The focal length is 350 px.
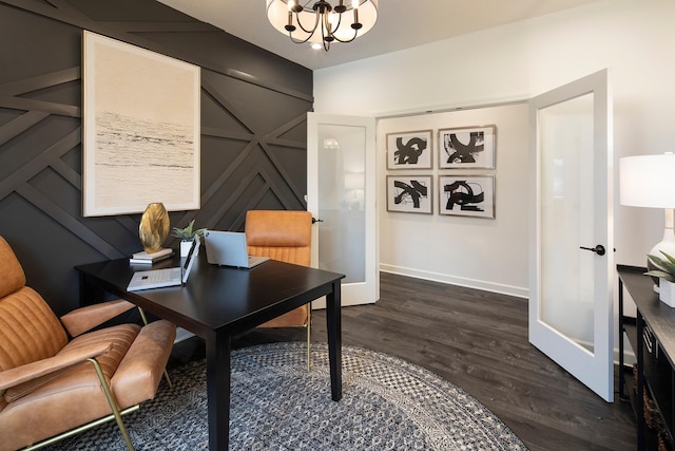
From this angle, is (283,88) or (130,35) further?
(283,88)

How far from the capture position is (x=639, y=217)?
247 cm

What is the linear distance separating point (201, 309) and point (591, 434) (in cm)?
209

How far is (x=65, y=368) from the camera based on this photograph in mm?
1350

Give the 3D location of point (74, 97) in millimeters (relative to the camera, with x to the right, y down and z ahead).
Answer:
(-1713, -831, 2250)

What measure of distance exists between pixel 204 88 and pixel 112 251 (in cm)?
157

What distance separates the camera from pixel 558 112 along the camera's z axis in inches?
101

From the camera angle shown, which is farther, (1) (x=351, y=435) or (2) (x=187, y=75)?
(2) (x=187, y=75)

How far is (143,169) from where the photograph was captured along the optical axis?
2615mm

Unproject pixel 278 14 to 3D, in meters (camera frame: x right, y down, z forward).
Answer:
(-0.32, -1.15, 1.88)

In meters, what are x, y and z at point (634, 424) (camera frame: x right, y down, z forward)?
(1.63, 1.09, 1.90)

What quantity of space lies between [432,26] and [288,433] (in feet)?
11.0

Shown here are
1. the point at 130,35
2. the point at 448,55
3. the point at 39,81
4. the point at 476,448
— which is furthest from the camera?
the point at 448,55

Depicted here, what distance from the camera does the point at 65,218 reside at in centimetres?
224

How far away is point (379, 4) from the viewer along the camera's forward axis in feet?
8.96

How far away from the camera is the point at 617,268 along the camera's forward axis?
2.15m

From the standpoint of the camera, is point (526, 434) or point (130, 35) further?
point (130, 35)

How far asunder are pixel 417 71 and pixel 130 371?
3.49 meters

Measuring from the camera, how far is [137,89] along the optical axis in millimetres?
2549

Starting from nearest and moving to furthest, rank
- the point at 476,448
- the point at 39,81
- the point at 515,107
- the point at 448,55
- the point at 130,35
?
the point at 476,448 < the point at 39,81 < the point at 130,35 < the point at 448,55 < the point at 515,107

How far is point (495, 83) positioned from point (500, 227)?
1.82 metres

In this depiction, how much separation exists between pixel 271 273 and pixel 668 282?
1990mm

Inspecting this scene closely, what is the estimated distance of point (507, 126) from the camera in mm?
4117
